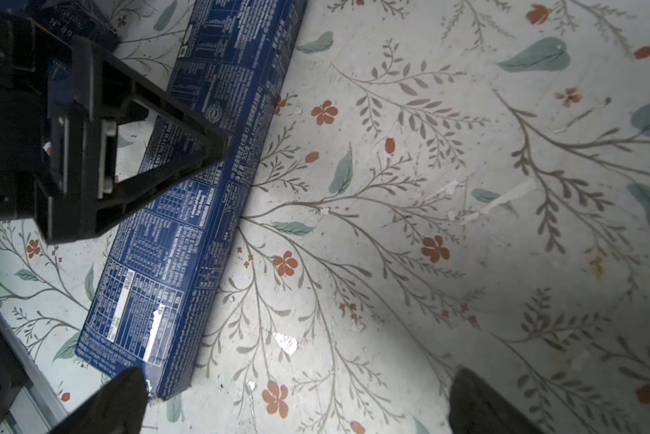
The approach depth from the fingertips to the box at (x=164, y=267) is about 8.8 centimetres.
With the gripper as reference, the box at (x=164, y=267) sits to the left.
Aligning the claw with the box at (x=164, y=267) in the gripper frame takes 8.2 centimetres to the left and 2.2 centimetres down.
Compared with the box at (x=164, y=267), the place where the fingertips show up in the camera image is lower.
